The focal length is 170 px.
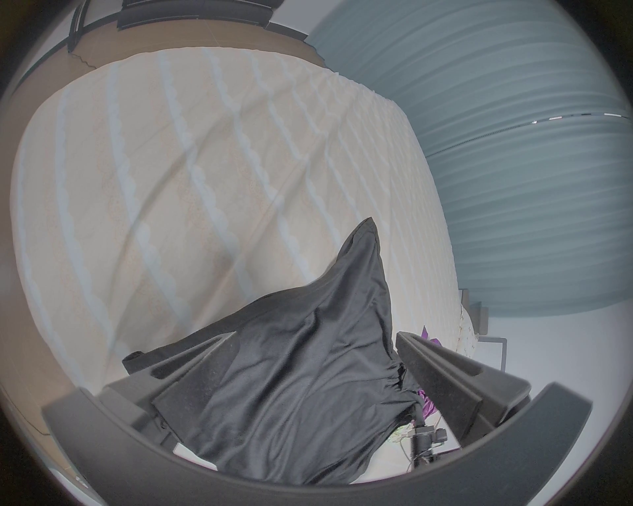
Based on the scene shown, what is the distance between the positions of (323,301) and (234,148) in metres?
0.23

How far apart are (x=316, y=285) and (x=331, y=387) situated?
0.17m

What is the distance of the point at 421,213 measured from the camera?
1.912 feet

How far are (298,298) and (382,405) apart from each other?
36.5cm

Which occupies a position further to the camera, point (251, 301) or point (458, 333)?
point (458, 333)

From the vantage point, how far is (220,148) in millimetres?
164

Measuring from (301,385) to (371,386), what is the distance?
19.0 cm

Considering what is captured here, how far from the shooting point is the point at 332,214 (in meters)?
0.27

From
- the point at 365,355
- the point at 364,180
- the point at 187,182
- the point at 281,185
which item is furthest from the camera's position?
the point at 364,180

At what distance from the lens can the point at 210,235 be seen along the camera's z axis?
156 millimetres

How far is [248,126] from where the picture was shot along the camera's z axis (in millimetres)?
187

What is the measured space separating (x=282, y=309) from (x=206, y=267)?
0.09 metres

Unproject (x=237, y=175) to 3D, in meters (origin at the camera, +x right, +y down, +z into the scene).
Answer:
(-0.090, -0.090, 0.178)

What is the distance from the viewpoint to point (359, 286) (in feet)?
0.92

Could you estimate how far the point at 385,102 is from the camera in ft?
1.95

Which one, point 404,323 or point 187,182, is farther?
point 404,323

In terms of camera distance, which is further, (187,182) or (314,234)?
(314,234)

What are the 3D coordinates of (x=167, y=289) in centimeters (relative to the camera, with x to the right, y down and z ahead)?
(-13.5, 3.3, 12.4)

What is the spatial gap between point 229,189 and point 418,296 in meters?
0.55

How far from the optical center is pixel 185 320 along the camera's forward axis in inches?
5.11

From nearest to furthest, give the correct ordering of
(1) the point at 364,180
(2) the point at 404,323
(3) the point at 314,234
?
(3) the point at 314,234
(1) the point at 364,180
(2) the point at 404,323

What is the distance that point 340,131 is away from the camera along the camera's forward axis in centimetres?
31.0

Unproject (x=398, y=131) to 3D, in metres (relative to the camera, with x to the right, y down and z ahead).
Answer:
(0.350, -0.513, 0.591)
